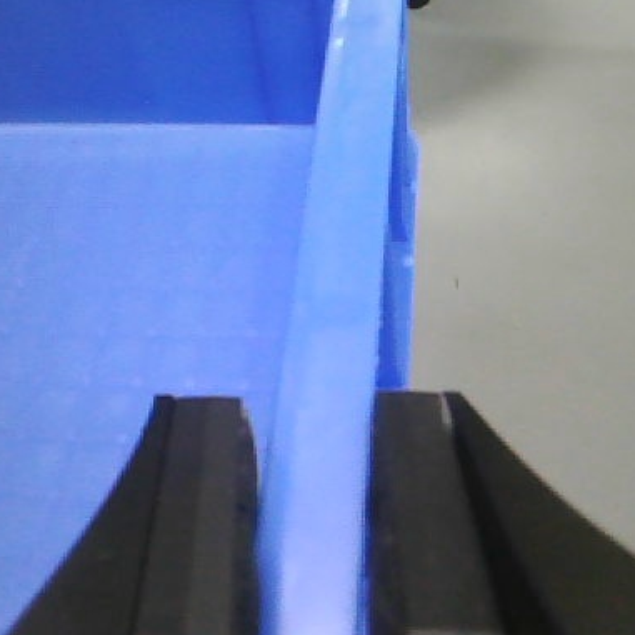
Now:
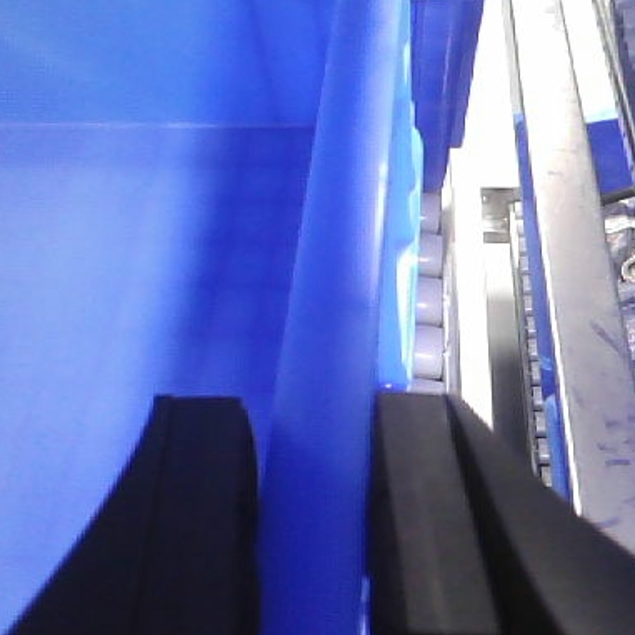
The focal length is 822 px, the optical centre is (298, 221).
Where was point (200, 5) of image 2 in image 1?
[191, 9]
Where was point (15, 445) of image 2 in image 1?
[9, 443]
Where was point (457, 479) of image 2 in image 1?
on the gripper
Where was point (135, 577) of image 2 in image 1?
on the gripper
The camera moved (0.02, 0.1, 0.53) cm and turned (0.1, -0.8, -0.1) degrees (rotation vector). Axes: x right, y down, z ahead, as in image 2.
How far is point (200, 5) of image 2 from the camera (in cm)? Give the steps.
In image 1: (191, 9)
Lens distortion: small
With the camera's turn undone = (191, 9) rotated by (-0.1, 0.8, 0.1) degrees = (203, 11)
Parallax in y = 11 - 5 = 6 px, too small to triangulate
Depth by eye ~ 32.1 cm
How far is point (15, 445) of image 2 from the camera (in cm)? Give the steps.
In image 1: (9, 443)
Lens distortion: small
With the camera's turn undone = (9, 443) rotated by (-0.1, 0.8, 0.1) degrees = (21, 443)
Parallax in x = 21 - 15 = 6 px, too small to triangulate
Depth by eye ~ 30.7 cm
